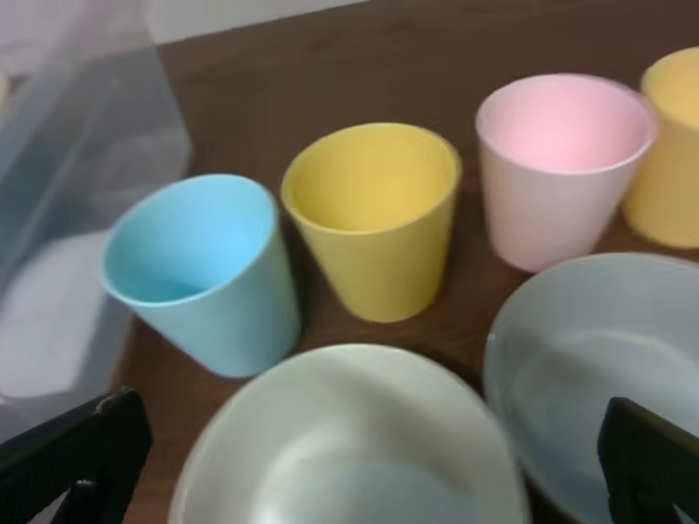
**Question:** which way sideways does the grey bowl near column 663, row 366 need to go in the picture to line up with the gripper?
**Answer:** left

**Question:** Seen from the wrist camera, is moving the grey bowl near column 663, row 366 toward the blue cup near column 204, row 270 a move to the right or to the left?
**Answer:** left

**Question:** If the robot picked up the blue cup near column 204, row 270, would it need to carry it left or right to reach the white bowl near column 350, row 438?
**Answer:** right

